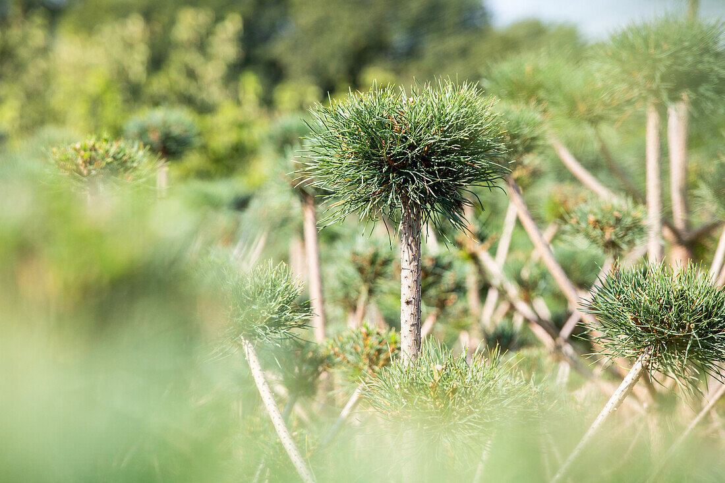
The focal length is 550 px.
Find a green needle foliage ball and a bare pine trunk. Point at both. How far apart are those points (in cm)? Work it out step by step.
Green needle foliage ball: at (405, 150), depth ≈ 70.7 cm
Bare pine trunk: at (679, 177), depth ≈ 130.2 cm
Gap in the image plane ≈ 69.7 cm
Depth gap = 130.2 - 70.7 = 59.5 cm
Total distance = sqrt(gap in the image plane^2 + depth gap^2) = sqrt(69.7^2 + 59.5^2) = 91.6 cm
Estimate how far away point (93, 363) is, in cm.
54.0
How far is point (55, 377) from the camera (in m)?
0.512
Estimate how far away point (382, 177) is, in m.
0.720
